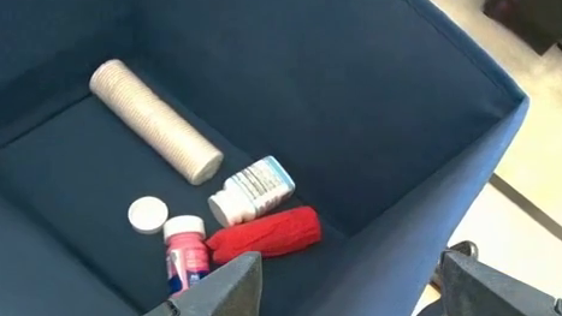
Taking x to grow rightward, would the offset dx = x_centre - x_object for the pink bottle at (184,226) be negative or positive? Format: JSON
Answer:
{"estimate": "positive"}
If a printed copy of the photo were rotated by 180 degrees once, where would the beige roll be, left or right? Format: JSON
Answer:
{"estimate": "right"}
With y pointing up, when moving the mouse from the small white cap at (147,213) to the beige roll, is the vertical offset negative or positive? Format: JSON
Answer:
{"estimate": "positive"}
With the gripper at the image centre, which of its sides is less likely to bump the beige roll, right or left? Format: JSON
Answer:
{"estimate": "right"}
